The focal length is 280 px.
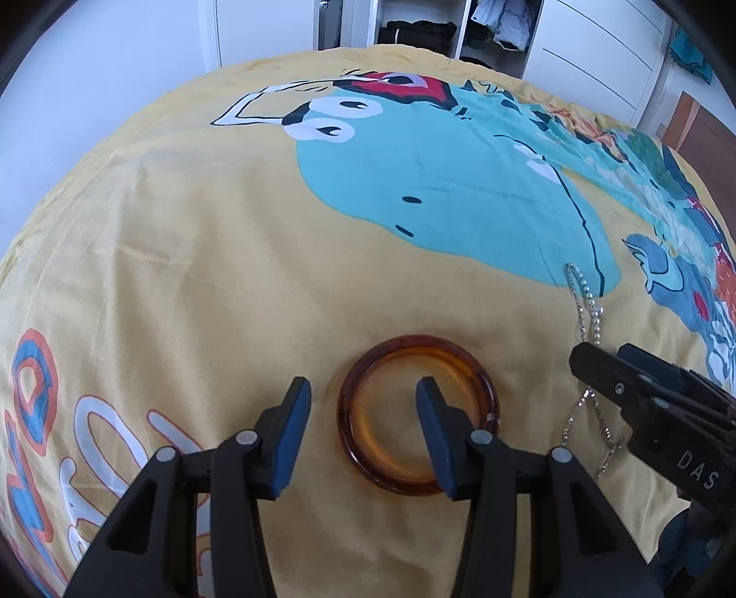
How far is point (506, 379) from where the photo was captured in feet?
0.42

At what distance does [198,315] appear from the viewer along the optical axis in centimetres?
12.9

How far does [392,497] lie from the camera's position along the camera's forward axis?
10.4 centimetres

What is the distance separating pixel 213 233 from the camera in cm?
15.7

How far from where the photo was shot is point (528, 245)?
6.98 inches

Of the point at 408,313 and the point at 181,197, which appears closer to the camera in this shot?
the point at 408,313

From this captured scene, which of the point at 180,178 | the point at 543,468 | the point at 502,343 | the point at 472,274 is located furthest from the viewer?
the point at 180,178

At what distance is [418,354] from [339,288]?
0.05m

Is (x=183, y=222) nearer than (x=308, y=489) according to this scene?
No

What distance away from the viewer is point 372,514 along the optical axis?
10.0cm

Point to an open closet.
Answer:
(414, 27)

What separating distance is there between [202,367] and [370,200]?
0.482 ft

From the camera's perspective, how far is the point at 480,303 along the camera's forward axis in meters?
0.15

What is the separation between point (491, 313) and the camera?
0.476 feet

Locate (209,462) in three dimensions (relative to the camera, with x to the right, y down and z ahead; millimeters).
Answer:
(-47, 47, 68)

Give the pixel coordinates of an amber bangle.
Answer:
[465, 363]

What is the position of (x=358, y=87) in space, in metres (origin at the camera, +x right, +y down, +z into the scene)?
(-0.009, -0.338, 0.331)

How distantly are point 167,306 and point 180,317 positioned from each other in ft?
0.04
